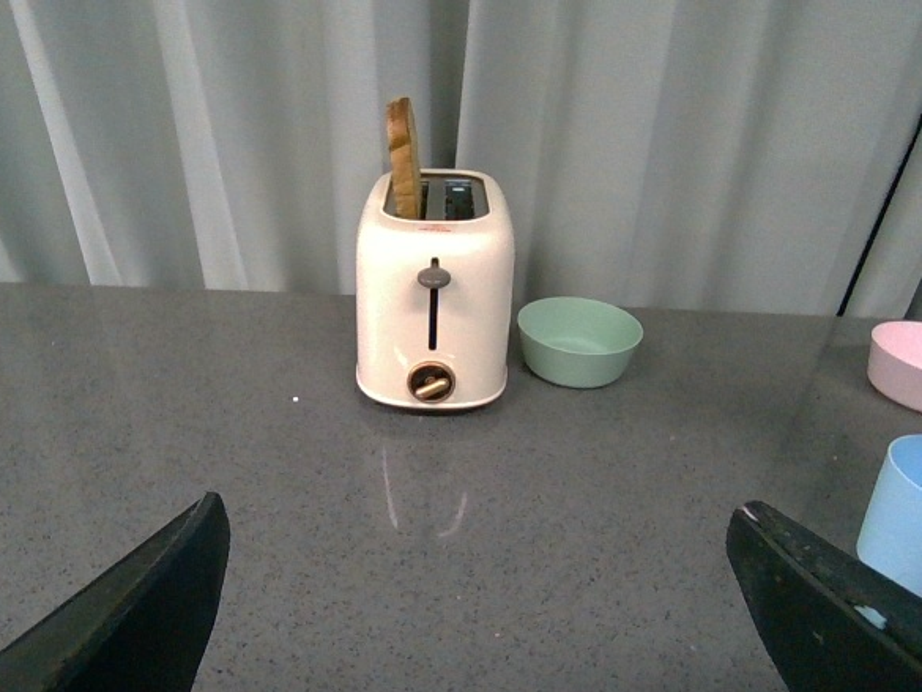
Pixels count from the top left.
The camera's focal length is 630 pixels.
1. How far must you still advance to be level with the standing cup at 894,511?
21.2 cm
2. How far across, left or right, is the standing cup at 894,511 from the jaws?
Right by 28.1 cm
